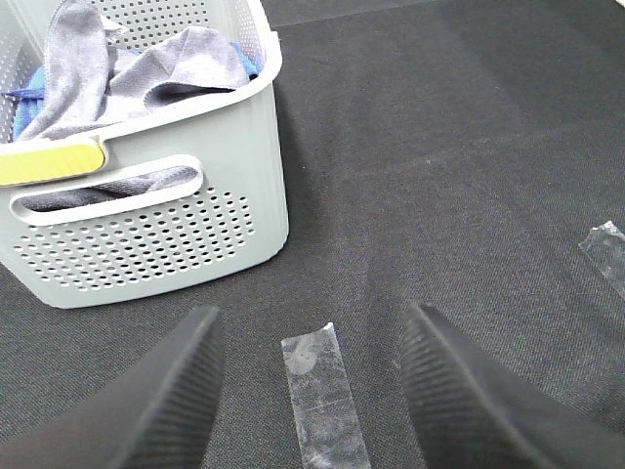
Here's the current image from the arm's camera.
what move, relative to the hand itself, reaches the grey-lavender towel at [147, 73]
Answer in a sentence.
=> 15.9 centimetres left, 3.0 centimetres up and 41.0 centimetres forward to get there.
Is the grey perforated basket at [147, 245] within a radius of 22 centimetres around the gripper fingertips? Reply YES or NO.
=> NO
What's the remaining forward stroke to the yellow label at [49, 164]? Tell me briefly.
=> About 17.0 centimetres, forward only.
